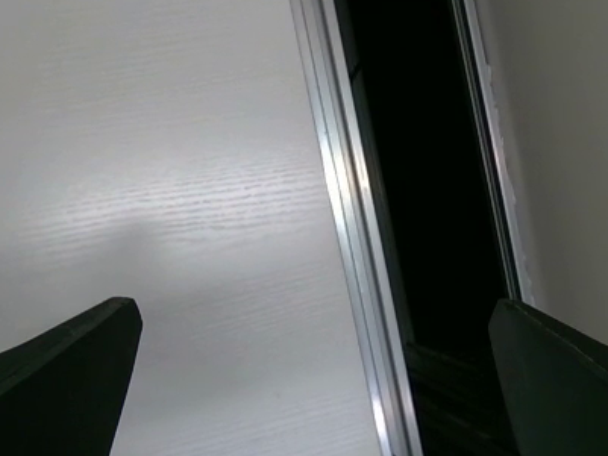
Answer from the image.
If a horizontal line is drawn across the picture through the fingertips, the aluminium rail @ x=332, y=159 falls above it.
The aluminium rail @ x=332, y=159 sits 31.3 cm from the gripper's fingertips.
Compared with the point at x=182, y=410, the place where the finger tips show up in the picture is higher.
